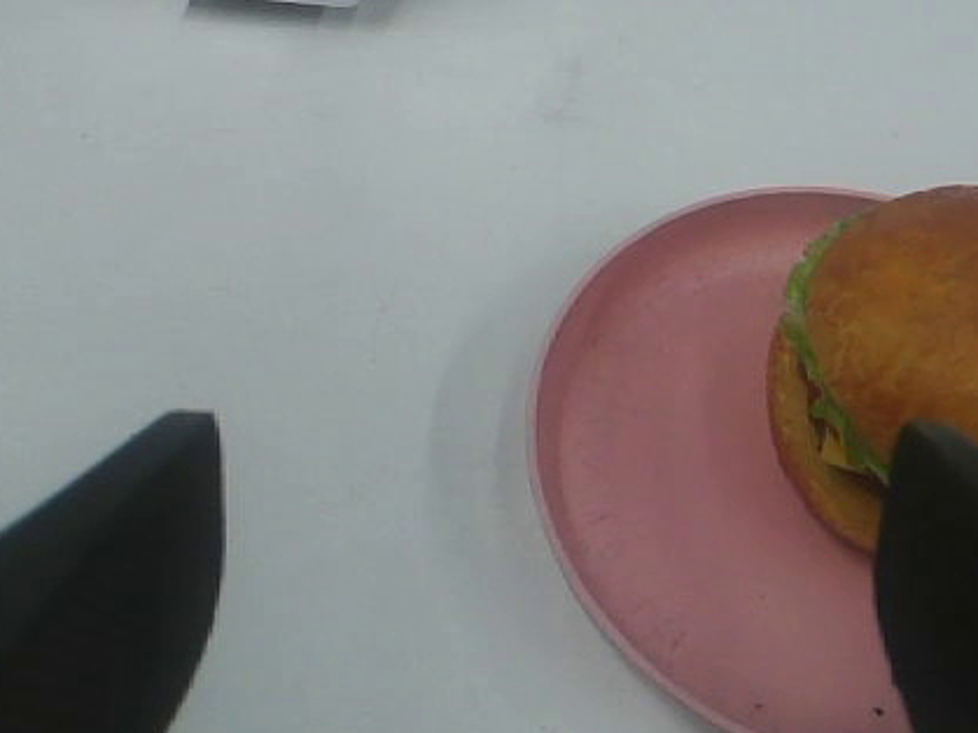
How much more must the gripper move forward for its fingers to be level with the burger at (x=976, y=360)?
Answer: About 16.7 centimetres
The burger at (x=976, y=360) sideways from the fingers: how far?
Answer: Right by 11.1 centimetres
